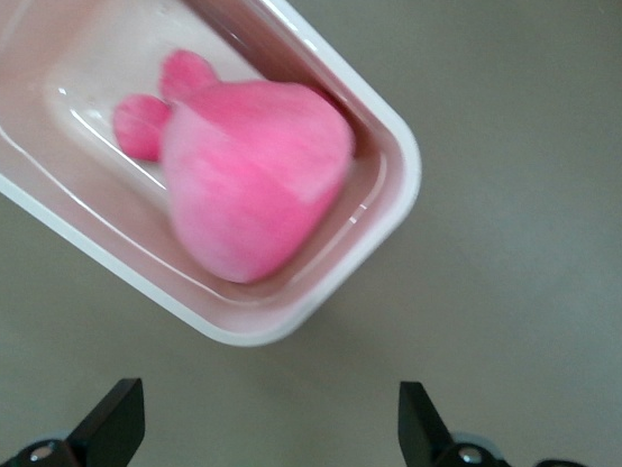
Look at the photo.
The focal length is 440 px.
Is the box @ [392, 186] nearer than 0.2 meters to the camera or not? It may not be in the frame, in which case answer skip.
no
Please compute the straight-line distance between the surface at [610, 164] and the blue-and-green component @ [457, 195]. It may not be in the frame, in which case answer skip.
skip
